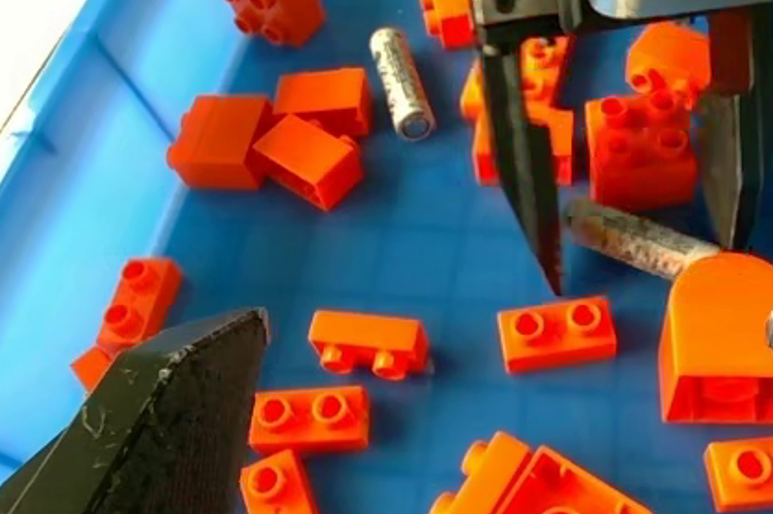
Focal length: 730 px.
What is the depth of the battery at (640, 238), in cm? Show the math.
Physical span ≈ 1.4 cm
Opposite edges: (630, 264), (648, 220)
Span in the image = √((648 − 630)² + (264 − 220)²) = 48 px
Distance from the camera = focal length × physical span / span in the image = 730 × 1.4 / 48 = 21.3 cm
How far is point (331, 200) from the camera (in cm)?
23.2
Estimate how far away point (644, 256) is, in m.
0.203
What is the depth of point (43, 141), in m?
0.191
